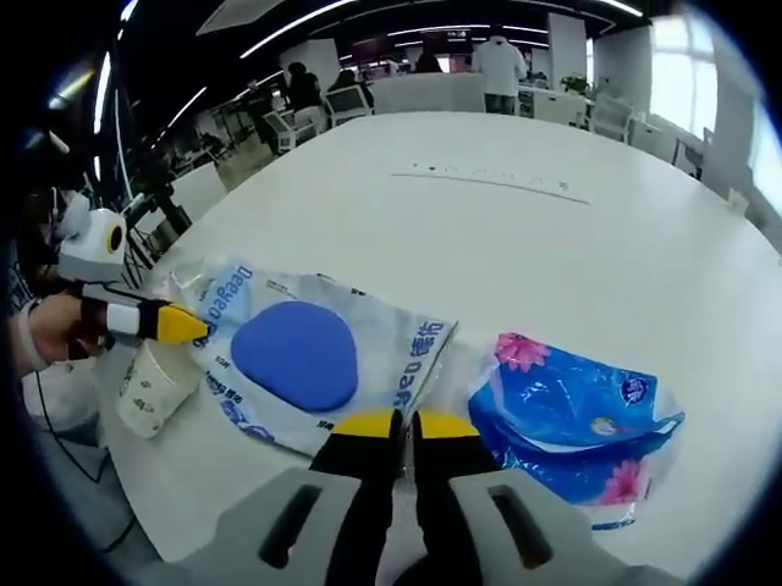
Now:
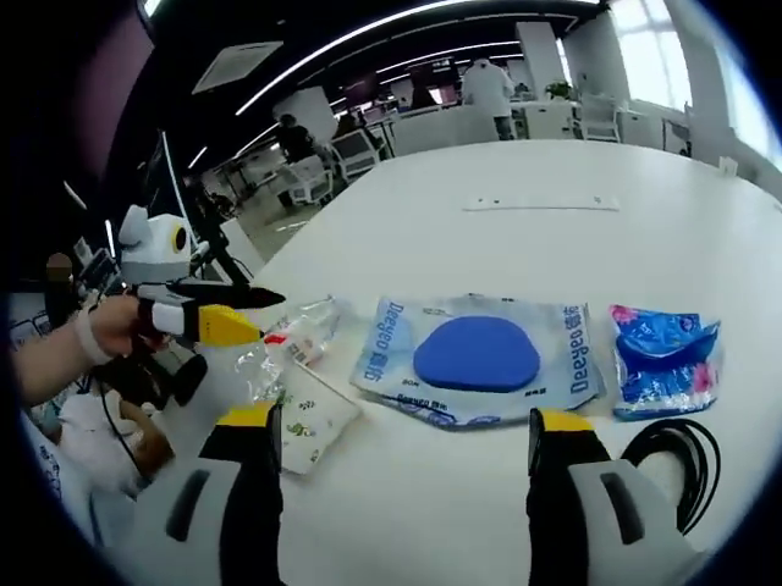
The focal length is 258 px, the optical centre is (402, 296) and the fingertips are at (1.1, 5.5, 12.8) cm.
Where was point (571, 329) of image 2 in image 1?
[414, 357]
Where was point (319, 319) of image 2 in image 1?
[187, 282]
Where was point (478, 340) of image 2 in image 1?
[297, 334]
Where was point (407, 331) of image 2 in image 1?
[245, 303]
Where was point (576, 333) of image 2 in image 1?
[413, 366]
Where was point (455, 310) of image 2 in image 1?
[300, 291]
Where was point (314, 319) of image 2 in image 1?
[181, 282]
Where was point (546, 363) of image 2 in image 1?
[364, 394]
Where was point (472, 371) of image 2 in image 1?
[279, 372]
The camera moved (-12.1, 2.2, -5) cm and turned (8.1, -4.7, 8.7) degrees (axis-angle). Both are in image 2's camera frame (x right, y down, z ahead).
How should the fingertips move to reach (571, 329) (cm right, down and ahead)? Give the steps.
Same point in image 1: (414, 357)
Lens distortion: too large to triangulate
Depth by eye ≈ 18.8 cm
Right of the camera ≈ 14.6 cm
Down from the camera ≈ 2.9 cm
From the fingertips = (right, down, depth) - fingertips = (14.6, 2.9, 18.8) - (1.1, 5.5, 12.8) = (13.5, -2.6, 6.0) cm
Between the fingers? no
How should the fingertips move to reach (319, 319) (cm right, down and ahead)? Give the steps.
Same point in image 1: (187, 282)
Lens distortion: too large to triangulate
Depth by eye ≈ 27.1 cm
Right of the camera ≈ -9.1 cm
Down from the camera ≈ 2.5 cm
From the fingertips = (right, down, depth) - fingertips = (-9.1, 2.5, 27.1) - (1.1, 5.5, 12.8) = (-10.2, -3.0, 14.3) cm
Between the fingers? no
